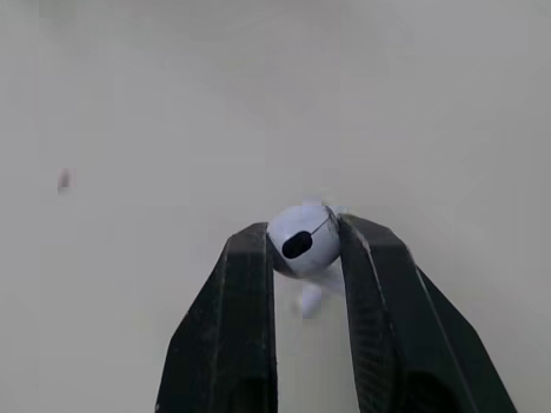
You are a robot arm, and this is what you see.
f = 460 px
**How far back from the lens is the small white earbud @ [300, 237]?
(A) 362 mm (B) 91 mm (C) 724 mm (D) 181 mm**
B

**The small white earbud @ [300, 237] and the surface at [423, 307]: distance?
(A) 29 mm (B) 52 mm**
A

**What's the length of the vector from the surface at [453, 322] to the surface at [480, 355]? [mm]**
5 mm

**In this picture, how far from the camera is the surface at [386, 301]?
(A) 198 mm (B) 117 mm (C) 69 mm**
C

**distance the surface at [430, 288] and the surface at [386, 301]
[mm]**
8 mm

